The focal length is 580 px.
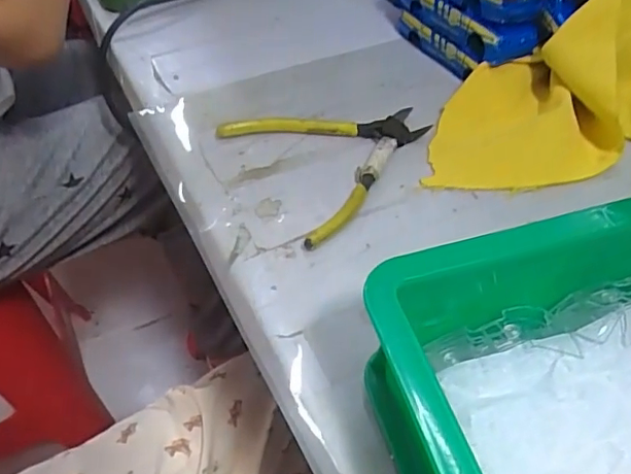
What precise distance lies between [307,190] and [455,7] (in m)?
0.222

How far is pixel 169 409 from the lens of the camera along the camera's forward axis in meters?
0.511

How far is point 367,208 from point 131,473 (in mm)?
279

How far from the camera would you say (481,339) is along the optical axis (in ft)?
0.907

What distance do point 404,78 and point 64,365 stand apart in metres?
0.634

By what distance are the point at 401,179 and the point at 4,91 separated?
0.459 m

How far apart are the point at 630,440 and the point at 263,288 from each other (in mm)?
201

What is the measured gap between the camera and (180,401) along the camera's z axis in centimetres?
51.3

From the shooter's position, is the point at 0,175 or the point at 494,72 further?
the point at 0,175

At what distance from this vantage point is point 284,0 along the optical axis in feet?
2.006

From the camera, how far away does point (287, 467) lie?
21.65 inches

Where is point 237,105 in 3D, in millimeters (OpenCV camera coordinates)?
(-64, -107, 472)

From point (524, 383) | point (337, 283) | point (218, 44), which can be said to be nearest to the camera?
point (524, 383)

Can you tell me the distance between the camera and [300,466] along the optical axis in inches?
21.98

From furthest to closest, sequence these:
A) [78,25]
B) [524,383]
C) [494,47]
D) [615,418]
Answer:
[78,25] → [494,47] → [524,383] → [615,418]

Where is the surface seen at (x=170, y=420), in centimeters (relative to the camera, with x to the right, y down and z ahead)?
(-12.3, 15.6, 49.3)

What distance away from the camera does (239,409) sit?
507 mm

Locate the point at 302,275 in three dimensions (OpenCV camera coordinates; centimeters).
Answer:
(-0.8, 2.3, 35.3)

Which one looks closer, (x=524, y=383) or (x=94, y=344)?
(x=524, y=383)

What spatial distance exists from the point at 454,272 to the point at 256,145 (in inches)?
8.60

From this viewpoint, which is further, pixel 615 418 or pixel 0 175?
pixel 0 175

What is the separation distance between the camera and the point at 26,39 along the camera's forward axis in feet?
1.390

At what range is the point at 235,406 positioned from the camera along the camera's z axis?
1.668 ft
